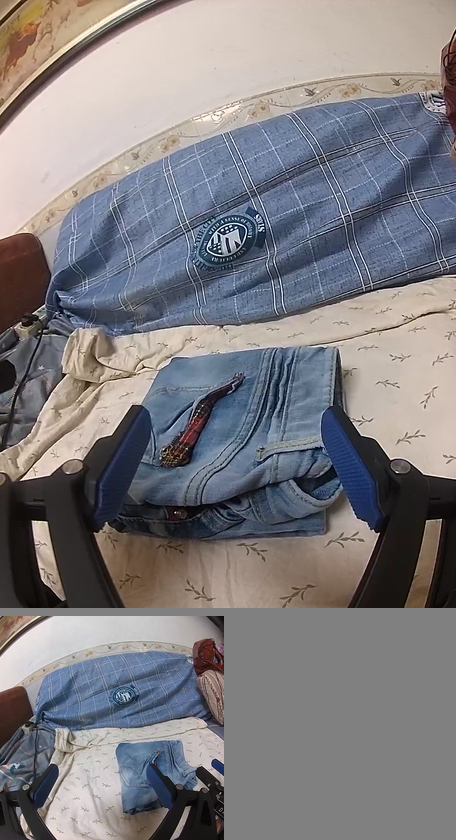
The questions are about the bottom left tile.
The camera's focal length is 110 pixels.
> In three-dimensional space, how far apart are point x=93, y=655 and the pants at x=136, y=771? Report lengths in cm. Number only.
83.1
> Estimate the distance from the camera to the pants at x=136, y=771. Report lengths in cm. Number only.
24.9
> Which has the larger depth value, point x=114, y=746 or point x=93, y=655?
point x=93, y=655
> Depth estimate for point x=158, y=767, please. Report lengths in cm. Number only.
24.1
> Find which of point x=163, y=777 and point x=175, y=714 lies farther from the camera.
point x=175, y=714
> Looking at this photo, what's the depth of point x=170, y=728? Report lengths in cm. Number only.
45.2
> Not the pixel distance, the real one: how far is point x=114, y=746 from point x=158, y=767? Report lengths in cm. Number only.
23.0
